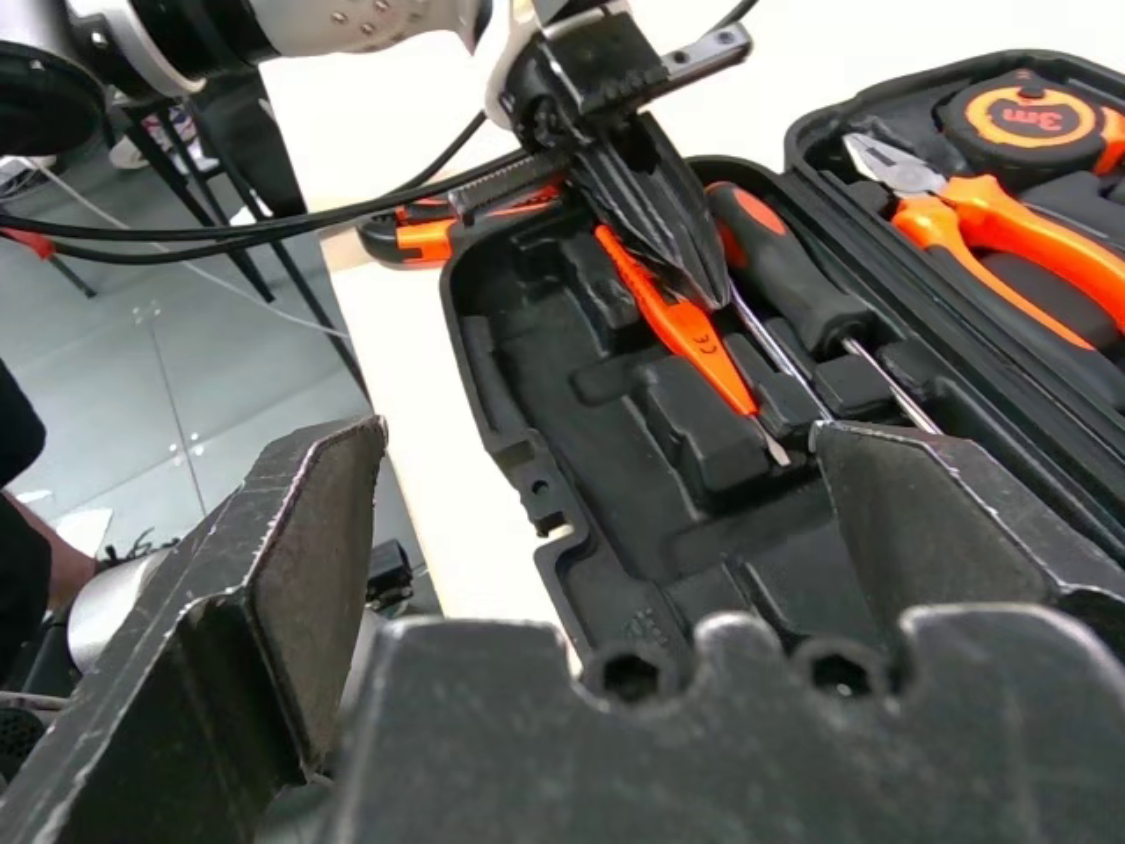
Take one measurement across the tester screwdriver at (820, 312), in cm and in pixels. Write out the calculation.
Actual span ~ 2.2 cm
Edge pixels: (798, 335), (843, 290)
Span in the image = sqrt((843 - 798)**2 + (335 - 290)**2) = 64 px
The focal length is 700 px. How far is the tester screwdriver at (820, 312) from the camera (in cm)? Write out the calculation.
Distance = focal length * actual span / span in the image = 700 * 2.2 / 64 = 24.1 cm
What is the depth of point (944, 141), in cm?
27.5
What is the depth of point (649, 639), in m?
0.172
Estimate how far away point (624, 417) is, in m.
0.237
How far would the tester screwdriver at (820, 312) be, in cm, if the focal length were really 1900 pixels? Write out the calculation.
Distance = focal length * actual span / span in the image = 1900 * 2.2 / 64 = 65.3 cm
